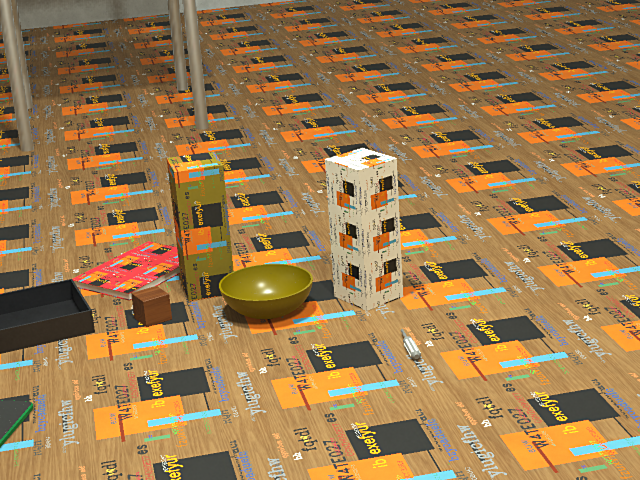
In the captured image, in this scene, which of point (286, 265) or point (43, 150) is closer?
point (286, 265)

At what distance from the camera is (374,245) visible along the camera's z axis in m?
1.75

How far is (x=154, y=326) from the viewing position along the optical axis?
177.1 cm

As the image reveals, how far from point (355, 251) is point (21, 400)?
1.637ft

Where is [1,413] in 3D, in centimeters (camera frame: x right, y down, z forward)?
(-39.5, 21.5, 153.9)

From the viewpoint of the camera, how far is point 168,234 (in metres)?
2.12

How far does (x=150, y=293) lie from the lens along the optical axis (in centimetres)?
178.0

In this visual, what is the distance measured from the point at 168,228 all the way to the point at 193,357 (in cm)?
52.1

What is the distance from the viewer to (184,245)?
1.81 m

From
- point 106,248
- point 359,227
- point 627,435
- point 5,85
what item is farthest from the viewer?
point 5,85

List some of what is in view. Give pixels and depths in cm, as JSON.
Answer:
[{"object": "screwdriver", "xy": [411, 346], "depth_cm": 162.6}, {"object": "bowl", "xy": [266, 287], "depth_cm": 183.6}]

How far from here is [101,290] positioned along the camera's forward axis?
189.7cm

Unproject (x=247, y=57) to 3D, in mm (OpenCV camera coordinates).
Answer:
(-197, -497, 3380)

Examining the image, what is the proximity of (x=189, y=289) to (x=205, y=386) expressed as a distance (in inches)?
11.03

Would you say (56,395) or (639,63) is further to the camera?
(639,63)

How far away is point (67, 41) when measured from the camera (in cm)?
375.8

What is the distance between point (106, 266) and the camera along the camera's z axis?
1968mm

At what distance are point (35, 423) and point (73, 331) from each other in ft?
0.81
